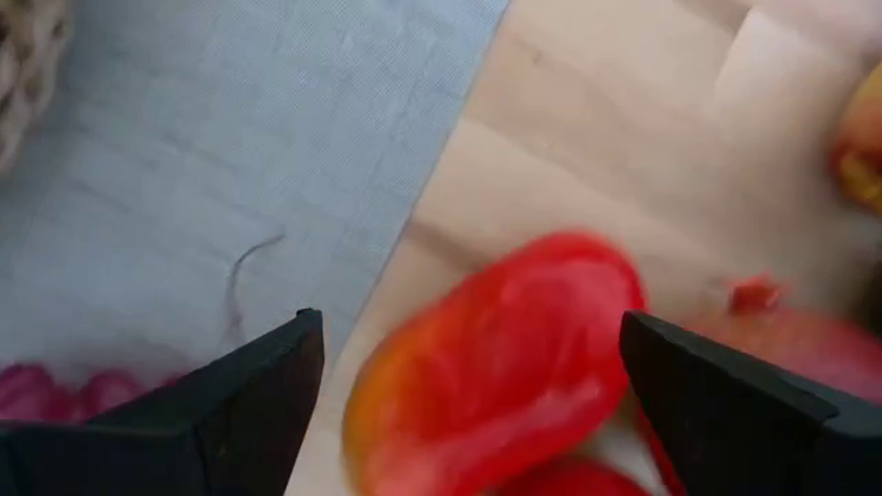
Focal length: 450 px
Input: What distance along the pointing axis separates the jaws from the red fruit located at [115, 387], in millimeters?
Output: Roughly 31mm
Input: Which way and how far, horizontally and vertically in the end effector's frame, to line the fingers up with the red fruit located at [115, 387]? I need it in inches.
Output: Left 4.8in / down 1.7in
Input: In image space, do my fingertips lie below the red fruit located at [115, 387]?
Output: No
